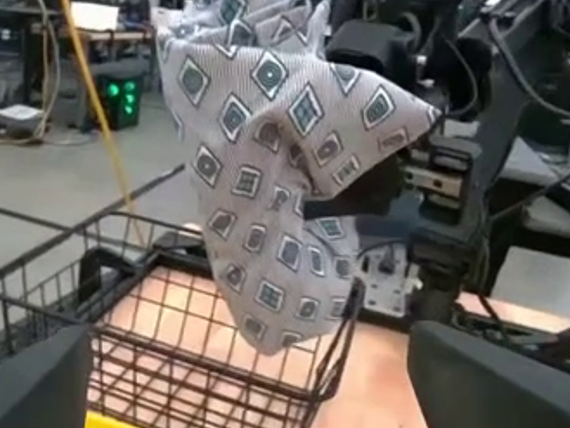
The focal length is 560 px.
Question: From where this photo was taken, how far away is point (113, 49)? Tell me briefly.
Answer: 484 centimetres or so.

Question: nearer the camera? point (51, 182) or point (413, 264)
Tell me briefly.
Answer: Point (413, 264) is closer to the camera.

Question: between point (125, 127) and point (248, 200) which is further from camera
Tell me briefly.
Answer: Farther: point (125, 127)

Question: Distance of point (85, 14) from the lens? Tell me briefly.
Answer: About 441 centimetres.

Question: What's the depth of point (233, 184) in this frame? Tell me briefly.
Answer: Looks like 32 centimetres.

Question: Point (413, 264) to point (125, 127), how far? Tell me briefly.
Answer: Approximately 439 centimetres.

